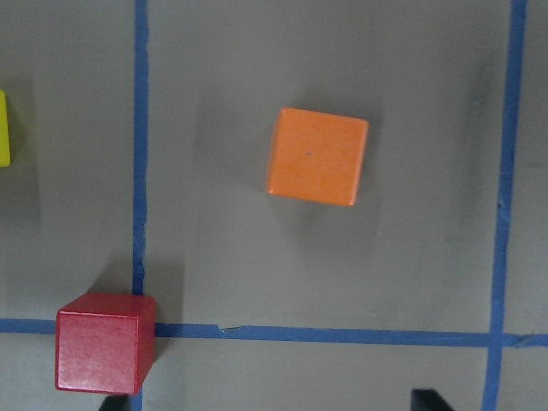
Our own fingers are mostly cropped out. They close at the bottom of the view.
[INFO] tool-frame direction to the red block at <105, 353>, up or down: Down.
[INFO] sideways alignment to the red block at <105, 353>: 8.7 centimetres to the left.
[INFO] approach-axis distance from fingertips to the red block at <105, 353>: 10.6 centimetres.
